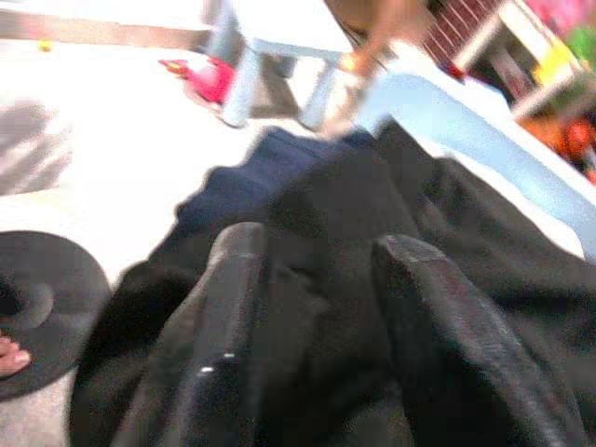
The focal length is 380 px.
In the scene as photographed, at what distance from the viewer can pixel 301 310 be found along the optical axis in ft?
0.405

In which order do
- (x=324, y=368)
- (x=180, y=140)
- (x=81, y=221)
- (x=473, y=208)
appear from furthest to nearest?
(x=180, y=140)
(x=81, y=221)
(x=473, y=208)
(x=324, y=368)

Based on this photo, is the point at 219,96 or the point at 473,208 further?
the point at 219,96

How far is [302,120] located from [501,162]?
0.914 metres

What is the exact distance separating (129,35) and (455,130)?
1.053 meters

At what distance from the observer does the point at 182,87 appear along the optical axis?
1.113 m

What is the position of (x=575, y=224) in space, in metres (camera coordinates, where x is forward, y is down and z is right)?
(0.340, 0.002, 0.248)

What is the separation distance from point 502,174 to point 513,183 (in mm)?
13

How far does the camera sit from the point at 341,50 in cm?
101.7

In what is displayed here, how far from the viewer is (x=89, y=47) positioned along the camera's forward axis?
105.1 centimetres

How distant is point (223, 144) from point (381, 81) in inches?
30.03

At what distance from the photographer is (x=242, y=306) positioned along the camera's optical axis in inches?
2.56

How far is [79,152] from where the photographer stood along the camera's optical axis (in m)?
0.887

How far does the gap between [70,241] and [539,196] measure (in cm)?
80.9

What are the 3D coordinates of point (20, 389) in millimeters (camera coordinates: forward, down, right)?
(625, 276, -461)

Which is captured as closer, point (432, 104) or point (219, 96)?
point (432, 104)

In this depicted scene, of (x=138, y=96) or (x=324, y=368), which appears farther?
(x=138, y=96)

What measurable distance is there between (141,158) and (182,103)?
23.5cm

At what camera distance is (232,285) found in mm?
69

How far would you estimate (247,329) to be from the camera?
6.2 centimetres

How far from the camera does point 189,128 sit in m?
1.045

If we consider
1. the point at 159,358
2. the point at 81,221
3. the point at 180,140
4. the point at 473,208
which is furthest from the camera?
the point at 180,140

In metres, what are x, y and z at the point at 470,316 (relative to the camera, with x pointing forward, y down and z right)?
(0.062, 0.015, 0.028)
